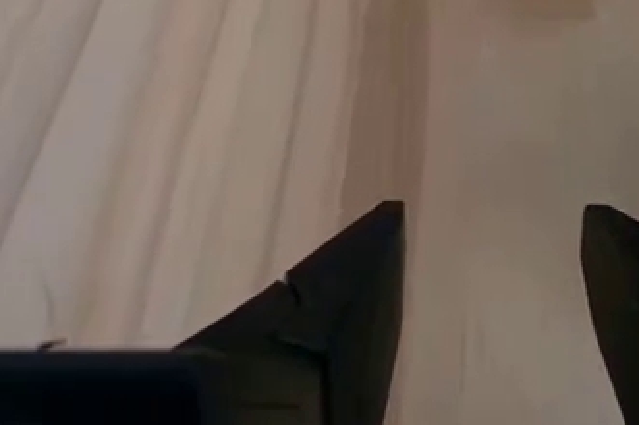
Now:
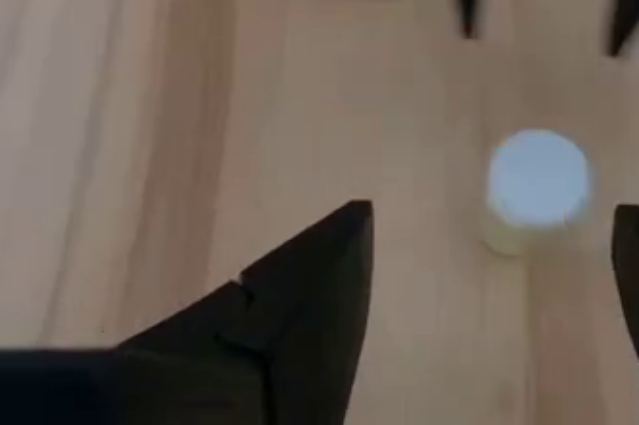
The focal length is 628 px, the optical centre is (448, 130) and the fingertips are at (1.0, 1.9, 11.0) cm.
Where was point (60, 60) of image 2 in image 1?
[257, 74]
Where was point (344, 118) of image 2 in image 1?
[543, 144]
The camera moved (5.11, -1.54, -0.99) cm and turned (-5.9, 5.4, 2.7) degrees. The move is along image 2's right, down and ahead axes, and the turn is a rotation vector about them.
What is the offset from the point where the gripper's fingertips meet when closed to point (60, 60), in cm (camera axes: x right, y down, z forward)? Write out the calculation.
Same point in image 1: (257, 74)
Lens distortion: small
Corrected for the turn = (257, 74) rotated by (5.9, -5.4, -2.7) degrees = (183, 16)
Parallax in x = 183 - 60 = 123 px
Pixels from centre = 183 - 448 = -265 px
Depth = (focal length · move right - pixels from centre · move ahead) / parallax = (628 · 5.11 - (-265) · (-0.99)) / 123 = (3209.08 - 262.35) / 123 = 2946.73 / 123 = 24.0 cm
Right of the camera ≈ -15.0 cm
Down from the camera ≈ -2.7 cm
Offset = (right, down, depth) - fingertips = (-15.0, -2.7, 24.0) - (1.0, 1.9, 11.0) = (-16.0, -4.6, 13.0) cm
Would the fingertips close on that exact spot? no
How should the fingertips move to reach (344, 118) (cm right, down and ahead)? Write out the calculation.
Same point in image 1: (543, 144)
Lens distortion: small
Corrected for the turn = (543, 144) rotated by (5.9, -5.4, -2.7) degrees = (482, 76)
Parallax in x = 482 - 344 = 138 px
Pixels from centre = 482 - 448 = 34 px
Depth = (focal length · move right - pixels from centre · move ahead) / parallax = (628 · 5.11 - 34 · (-0.99)) / 138 = (3209.08 - (-33.66)) / 138 = 3242.74 / 138 = 23.5 cm
Right of the camera = (x - centre x) · depth / focal length = (344 - 448) · 23.5 / 628 = -3.9 cm
Down from the camera = (y - centre y) · depth / focal length = (118 - 130) · 23.5 / 628 = -0.4 cm
Offset = (right, down, depth) - fingertips = (-3.9, -0.4, 23.5) - (1.0, 1.9, 11.0) = (-4.9, -2.3, 12.5) cm
Would the fingertips close on that exact spot? no
